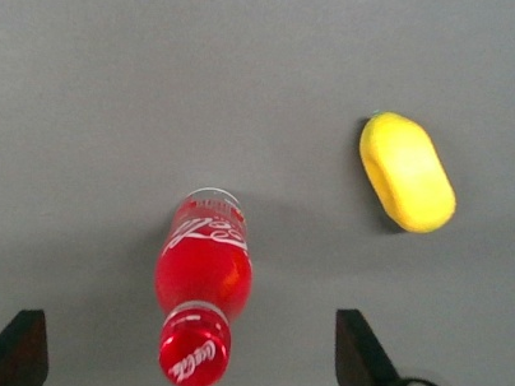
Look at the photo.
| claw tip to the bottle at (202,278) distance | 2.6 inches |
